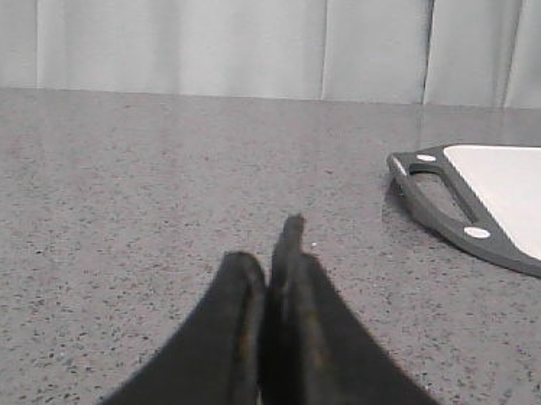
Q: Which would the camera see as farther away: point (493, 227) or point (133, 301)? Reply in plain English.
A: Comparing point (133, 301) and point (493, 227), the more distant object is point (493, 227).
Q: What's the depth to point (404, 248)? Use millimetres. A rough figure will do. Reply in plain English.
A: Point (404, 248) is at a depth of 426 mm.
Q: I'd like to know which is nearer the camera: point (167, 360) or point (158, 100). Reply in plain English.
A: Between point (167, 360) and point (158, 100), the one closer to the camera is point (167, 360).
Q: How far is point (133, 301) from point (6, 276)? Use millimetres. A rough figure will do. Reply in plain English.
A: The segment joining point (133, 301) and point (6, 276) has a length of 72 mm.
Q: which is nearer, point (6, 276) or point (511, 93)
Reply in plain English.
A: Weighing point (6, 276) against point (511, 93) for camera distance, the nearer is point (6, 276).
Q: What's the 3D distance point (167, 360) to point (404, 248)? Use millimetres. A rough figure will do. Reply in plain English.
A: The estimated distance from point (404, 248) to point (167, 360) is 352 mm.
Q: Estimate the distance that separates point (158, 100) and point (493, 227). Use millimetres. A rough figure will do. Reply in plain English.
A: Point (158, 100) and point (493, 227) are 419 mm apart.
